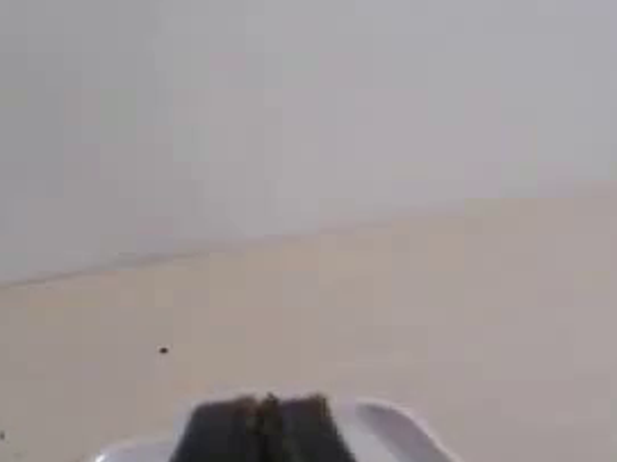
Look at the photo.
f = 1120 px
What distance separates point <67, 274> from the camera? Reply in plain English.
The estimated depth of point <67, 274> from the camera is 74.2 cm.
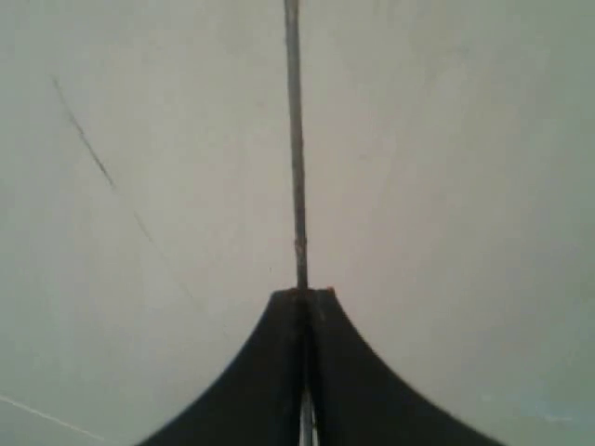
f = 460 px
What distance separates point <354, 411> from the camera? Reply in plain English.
The estimated depth of point <354, 411> from the camera is 6.6 cm.
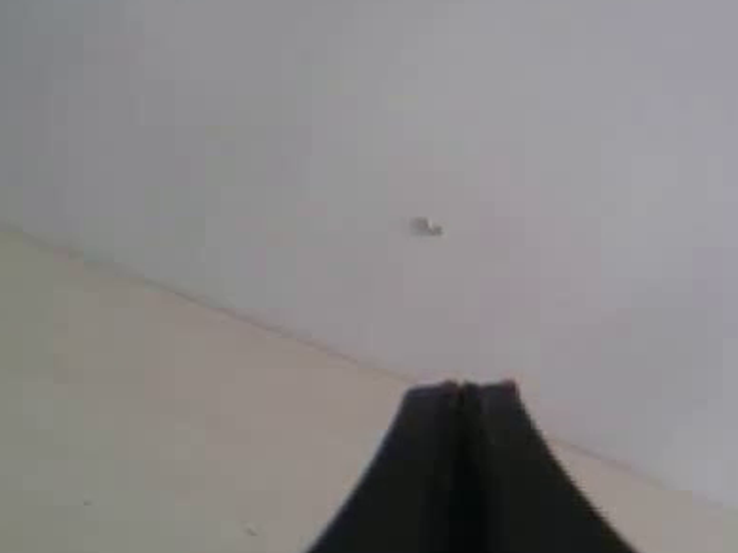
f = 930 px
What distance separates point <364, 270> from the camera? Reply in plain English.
The estimated depth of point <364, 270> from the camera is 68.1 cm.
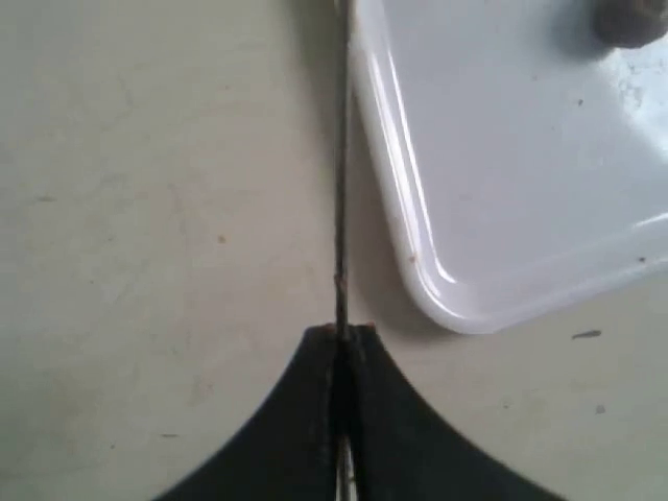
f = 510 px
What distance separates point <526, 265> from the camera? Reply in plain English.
The estimated depth of point <526, 265> from the camera is 19.9 cm.
